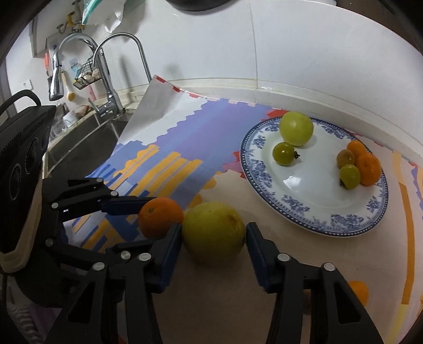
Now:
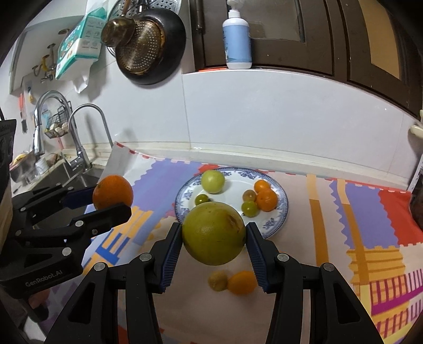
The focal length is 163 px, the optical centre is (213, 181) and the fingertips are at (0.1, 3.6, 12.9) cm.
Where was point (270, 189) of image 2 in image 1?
[371, 155]
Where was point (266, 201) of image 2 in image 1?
[372, 171]
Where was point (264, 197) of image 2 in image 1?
[369, 165]
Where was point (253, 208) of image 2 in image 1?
[357, 178]
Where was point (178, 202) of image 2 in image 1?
[246, 151]
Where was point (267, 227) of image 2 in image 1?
[371, 209]
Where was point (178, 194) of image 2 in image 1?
[246, 139]
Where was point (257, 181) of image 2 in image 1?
[349, 141]
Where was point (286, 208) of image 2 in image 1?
[386, 187]
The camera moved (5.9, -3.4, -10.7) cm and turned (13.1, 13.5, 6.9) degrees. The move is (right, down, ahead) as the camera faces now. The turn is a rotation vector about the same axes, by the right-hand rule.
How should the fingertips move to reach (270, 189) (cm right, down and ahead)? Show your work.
Match in image 1: (371, 155)
Lens distortion: too large to triangulate
Depth by eye ≈ 30.7 cm
Right of the camera ≈ 11.2 cm
Down from the camera ≈ 1.4 cm
Offset = (right, down, depth) − fingertips = (11.2, 1.4, 30.7) − (0.1, 3.6, 12.9) = (11.1, -2.2, 17.8) cm
Would closing now pinch that exact spot? no
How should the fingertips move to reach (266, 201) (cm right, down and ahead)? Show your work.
Match in image 1: (372, 171)
Lens distortion: too large to triangulate
Depth by eye ≈ 27.2 cm
Right of the camera ≈ 9.2 cm
Down from the camera ≈ 3.4 cm
Offset = (right, down, depth) − fingertips = (9.2, 3.4, 27.2) − (0.1, 3.6, 12.9) = (9.1, -0.2, 14.3) cm
Would closing now pinch that exact spot? no
